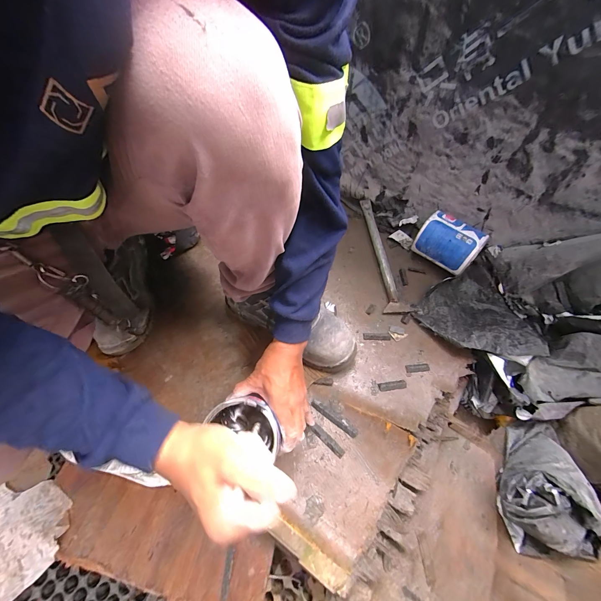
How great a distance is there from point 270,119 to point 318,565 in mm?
489

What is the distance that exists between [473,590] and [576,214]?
2.107ft

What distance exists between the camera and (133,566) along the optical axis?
1.267ft

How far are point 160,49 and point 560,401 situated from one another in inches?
26.82

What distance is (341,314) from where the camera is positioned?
60.8 cm

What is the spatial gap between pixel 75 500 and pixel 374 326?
1.998ft

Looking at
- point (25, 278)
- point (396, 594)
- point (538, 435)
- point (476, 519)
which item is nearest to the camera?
point (25, 278)

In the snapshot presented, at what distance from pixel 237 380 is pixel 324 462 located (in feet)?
0.687

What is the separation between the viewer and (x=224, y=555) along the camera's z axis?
1.262 ft

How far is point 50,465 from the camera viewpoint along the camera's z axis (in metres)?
0.481

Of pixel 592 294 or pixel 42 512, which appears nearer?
pixel 42 512

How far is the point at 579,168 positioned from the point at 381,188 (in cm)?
36.9

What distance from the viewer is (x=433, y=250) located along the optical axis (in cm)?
60.3

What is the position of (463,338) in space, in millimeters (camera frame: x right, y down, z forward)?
(312, 73, 518)

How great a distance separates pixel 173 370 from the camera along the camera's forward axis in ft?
1.774

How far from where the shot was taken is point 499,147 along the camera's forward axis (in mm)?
497

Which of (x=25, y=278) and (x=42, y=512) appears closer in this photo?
(x=25, y=278)

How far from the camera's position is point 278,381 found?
0.374m

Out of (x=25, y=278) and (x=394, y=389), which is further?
(x=394, y=389)

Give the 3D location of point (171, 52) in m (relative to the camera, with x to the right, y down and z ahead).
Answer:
(-0.066, -0.127, 0.139)

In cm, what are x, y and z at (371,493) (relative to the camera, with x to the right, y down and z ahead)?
(10.9, 29.5, 41.3)

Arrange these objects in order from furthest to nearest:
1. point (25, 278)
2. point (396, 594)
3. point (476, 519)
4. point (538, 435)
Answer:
point (538, 435), point (476, 519), point (396, 594), point (25, 278)

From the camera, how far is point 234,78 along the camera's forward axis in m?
0.150
